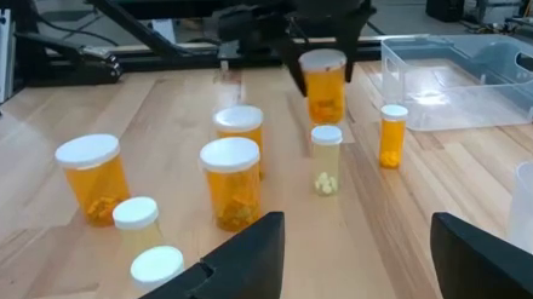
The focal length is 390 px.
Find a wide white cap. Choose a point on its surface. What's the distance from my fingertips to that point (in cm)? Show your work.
Where the fingertips would meet: at (364, 226), depth ≈ 10.9 cm
Wide white cap: at (240, 119), depth ≈ 36.1 cm
Forward = object depth - fingertip depth = 36.1 - 10.9 = 25.2 cm
Right of the fingertips ≈ -9.0 cm
Down from the fingertips ≈ -5.5 cm
Distance = √(forward² + right² + down²) = √(25.2² + (-9.0)² + (-5.5)²) = 27.3 cm
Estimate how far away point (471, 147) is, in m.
0.457
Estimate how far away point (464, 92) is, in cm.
46.8
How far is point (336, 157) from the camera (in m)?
0.358
